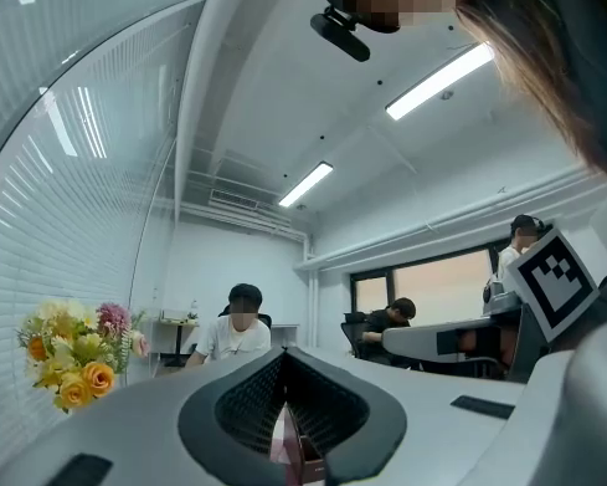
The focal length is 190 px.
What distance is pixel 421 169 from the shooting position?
268.8 cm

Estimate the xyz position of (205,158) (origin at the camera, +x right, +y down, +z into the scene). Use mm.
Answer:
(-1610, -1454, 2778)

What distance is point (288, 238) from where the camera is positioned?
4.53 metres

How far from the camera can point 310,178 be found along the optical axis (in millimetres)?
2610

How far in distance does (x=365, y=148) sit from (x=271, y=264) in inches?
113.11

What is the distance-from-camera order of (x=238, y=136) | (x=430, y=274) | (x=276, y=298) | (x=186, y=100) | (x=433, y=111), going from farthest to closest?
(x=276, y=298) → (x=430, y=274) → (x=238, y=136) → (x=433, y=111) → (x=186, y=100)

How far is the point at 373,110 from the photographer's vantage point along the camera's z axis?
2057mm

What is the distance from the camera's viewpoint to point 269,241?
13.820ft

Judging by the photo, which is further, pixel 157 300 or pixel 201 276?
pixel 201 276

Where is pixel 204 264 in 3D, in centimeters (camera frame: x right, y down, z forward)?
(-187.0, 38.4, 322.5)

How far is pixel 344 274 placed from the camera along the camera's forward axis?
4025 millimetres

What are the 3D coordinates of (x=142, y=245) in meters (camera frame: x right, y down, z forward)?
(-1.077, -0.001, 0.999)

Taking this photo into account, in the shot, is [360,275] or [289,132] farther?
[360,275]

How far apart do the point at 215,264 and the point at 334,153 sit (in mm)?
2864

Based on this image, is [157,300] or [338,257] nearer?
[157,300]

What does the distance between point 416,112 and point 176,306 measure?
462.9cm

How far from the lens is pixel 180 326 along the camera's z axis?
8.547 feet

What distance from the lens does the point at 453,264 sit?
2.65 m

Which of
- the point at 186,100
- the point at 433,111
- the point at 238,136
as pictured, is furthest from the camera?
the point at 238,136

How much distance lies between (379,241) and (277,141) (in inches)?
85.24

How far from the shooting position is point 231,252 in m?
3.61

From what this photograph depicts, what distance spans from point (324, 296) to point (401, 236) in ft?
7.42

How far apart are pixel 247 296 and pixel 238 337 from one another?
30.0 cm
